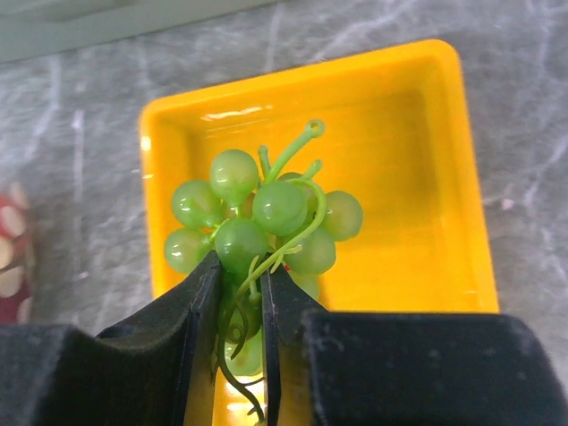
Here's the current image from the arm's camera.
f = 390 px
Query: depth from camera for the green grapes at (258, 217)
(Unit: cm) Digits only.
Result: 12.9
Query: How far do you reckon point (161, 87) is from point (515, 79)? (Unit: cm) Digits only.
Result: 31.7
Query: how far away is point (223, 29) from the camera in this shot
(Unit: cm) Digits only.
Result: 37.4
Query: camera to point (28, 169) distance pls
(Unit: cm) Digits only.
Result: 41.0
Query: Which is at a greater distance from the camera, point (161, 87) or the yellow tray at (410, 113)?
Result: point (161, 87)
